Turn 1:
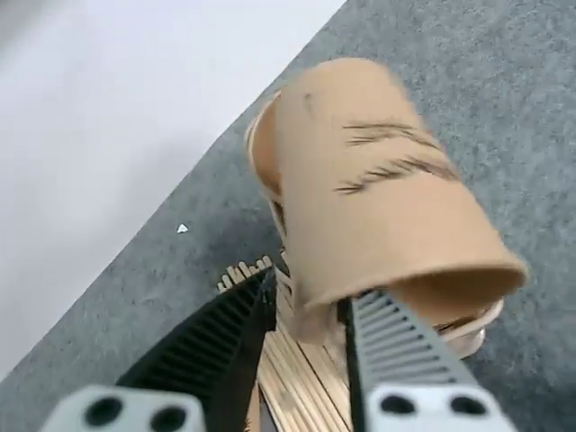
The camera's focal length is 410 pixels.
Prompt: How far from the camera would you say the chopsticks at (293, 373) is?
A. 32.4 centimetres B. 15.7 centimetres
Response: A

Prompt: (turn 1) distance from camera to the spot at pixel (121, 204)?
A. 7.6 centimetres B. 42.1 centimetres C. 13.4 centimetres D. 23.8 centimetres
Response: B

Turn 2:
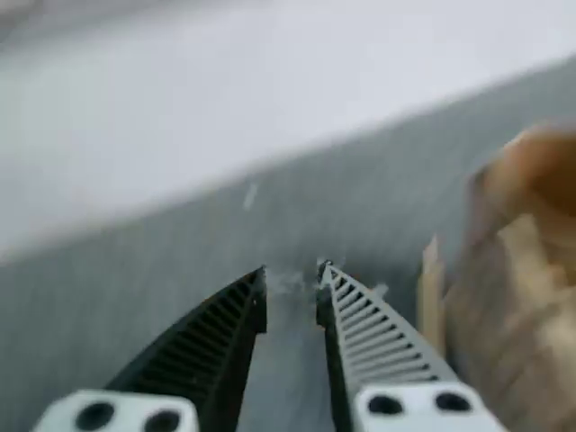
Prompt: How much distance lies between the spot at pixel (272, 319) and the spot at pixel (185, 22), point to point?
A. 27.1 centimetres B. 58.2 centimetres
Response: A

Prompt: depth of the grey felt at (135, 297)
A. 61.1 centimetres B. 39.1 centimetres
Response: B

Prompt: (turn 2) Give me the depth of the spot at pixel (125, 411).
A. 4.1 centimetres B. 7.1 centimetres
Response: B

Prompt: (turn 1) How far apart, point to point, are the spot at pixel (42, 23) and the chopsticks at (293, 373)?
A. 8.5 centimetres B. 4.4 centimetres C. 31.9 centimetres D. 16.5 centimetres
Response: C

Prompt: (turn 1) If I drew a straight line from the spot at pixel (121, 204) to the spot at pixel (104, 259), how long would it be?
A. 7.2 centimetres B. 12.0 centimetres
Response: A

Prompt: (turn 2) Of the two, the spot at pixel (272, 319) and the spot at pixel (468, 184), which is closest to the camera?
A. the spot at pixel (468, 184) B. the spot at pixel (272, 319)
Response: B

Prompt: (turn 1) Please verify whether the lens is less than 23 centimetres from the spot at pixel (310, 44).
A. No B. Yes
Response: A

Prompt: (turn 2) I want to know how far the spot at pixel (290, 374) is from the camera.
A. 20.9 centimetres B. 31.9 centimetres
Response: B

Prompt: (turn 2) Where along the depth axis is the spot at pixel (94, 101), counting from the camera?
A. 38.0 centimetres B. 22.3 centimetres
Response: A

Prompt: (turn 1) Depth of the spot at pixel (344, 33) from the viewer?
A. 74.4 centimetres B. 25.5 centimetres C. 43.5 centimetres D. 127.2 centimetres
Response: C

